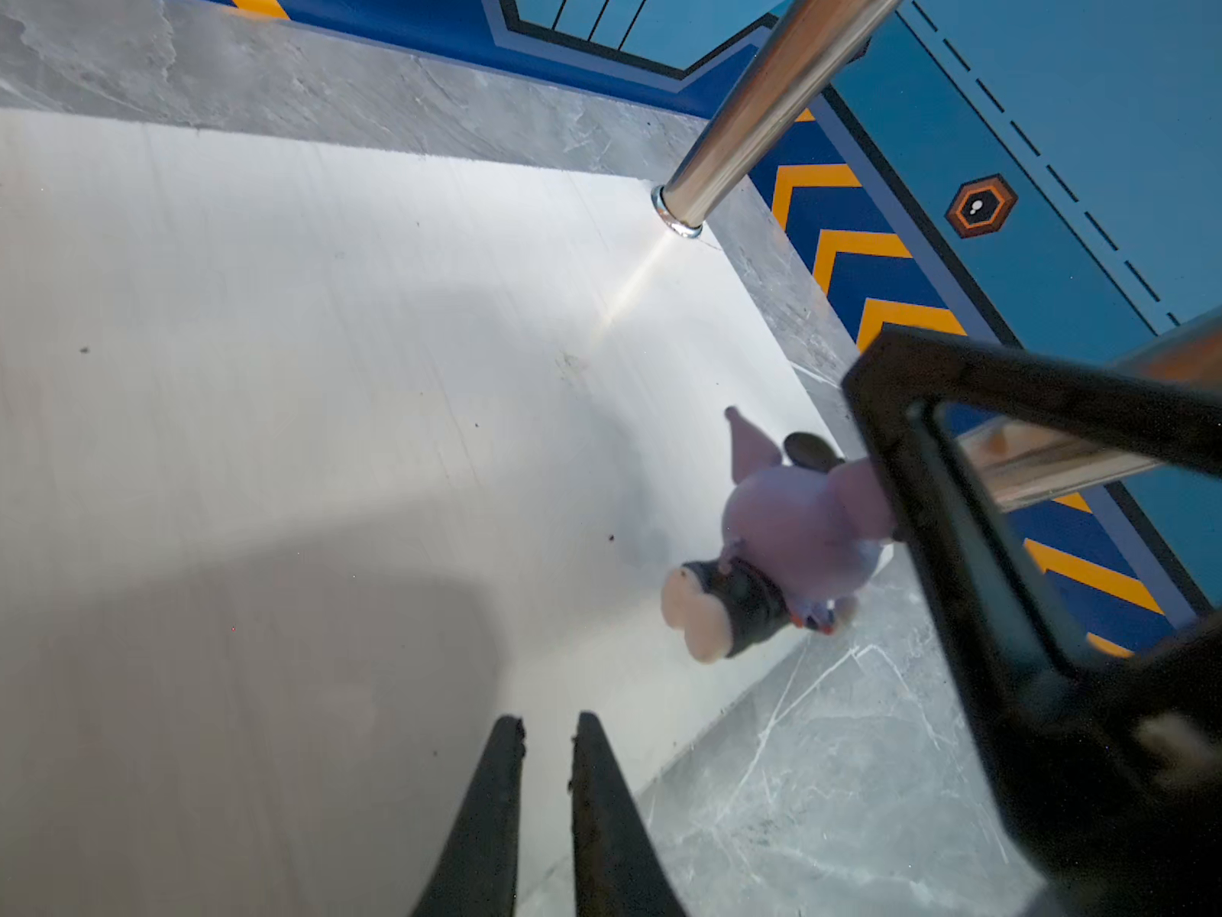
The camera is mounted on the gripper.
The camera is 122 millimetres above the shelf.
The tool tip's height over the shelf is 27 millimetres.
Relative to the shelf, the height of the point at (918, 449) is 80 millimetres.
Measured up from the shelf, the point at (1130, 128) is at 124 millimetres.
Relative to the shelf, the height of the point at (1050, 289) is 42 millimetres.
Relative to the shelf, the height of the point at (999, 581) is 81 millimetres.
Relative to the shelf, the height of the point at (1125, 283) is 76 millimetres.
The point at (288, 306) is 0 millimetres above the shelf.
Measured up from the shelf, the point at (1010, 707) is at 79 millimetres.
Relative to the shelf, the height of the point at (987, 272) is 17 millimetres.
